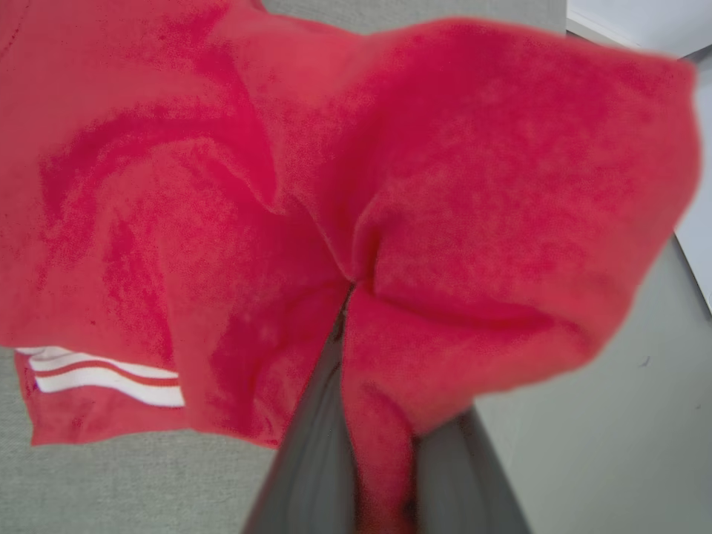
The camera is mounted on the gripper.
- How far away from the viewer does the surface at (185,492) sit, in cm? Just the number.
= 17.2
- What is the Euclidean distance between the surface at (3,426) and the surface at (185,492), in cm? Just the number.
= 7.9
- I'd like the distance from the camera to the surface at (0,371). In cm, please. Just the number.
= 14.5
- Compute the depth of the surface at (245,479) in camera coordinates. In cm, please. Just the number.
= 17.9
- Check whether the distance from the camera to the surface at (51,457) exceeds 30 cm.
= no
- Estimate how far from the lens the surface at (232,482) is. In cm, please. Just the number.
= 17.7
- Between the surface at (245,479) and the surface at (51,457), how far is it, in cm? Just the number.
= 8.2
